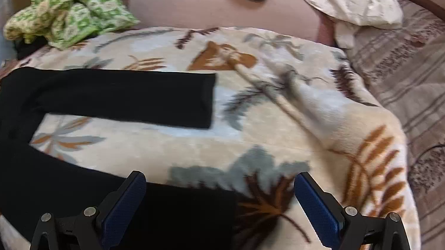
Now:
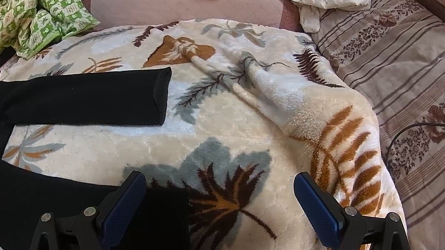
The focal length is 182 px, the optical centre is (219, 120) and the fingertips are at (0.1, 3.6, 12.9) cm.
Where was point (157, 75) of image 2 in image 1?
[203, 80]
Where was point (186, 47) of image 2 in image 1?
[230, 54]
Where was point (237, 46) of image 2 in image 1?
[279, 58]
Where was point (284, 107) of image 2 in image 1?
[326, 121]
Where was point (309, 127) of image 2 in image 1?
[348, 142]
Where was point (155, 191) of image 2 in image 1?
[200, 192]
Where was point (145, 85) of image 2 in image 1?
[192, 89]
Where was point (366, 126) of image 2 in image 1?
[396, 144]
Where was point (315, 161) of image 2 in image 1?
[351, 173]
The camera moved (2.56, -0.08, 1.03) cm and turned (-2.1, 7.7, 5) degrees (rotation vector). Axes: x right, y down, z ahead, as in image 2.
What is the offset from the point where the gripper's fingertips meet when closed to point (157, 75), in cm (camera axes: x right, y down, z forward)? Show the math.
In image 1: (203, 80)
Lens distortion: too large to triangulate
Depth ≈ 24.1 cm
Right of the camera ≈ -8.7 cm
Down from the camera ≈ -6.3 cm
Offset = (right, down, depth) - fingertips = (-8.7, -6.3, 24.1) - (0.1, 3.6, 12.9) = (-8.8, -9.9, 11.2) cm
Between the fingers? no
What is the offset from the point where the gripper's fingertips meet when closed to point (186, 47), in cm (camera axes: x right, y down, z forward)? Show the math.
In image 1: (230, 54)
Lens distortion: too large to triangulate
Depth ≈ 30.4 cm
Right of the camera ≈ -5.9 cm
Down from the camera ≈ -13.1 cm
Offset = (right, down, depth) - fingertips = (-5.9, -13.1, 30.4) - (0.1, 3.6, 12.9) = (-6.0, -16.7, 17.5) cm
Between the fingers? no
